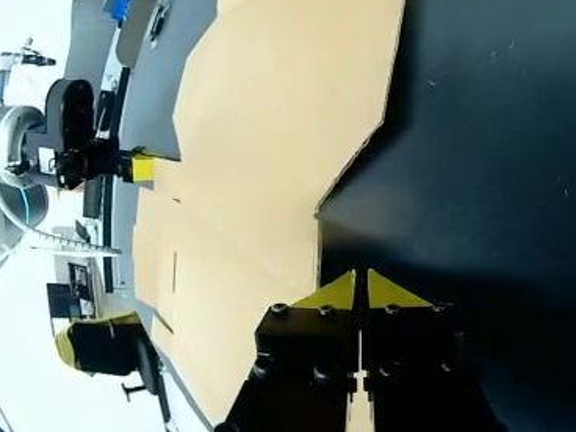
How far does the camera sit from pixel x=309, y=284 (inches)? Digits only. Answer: 6
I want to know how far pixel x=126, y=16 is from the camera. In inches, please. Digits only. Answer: 54
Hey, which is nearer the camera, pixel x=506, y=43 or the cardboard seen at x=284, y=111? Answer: pixel x=506, y=43
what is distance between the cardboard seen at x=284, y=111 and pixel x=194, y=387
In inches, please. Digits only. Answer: 10
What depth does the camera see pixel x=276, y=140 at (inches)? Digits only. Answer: 7
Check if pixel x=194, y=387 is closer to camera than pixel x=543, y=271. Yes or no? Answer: no
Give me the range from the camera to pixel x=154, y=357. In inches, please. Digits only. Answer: 89
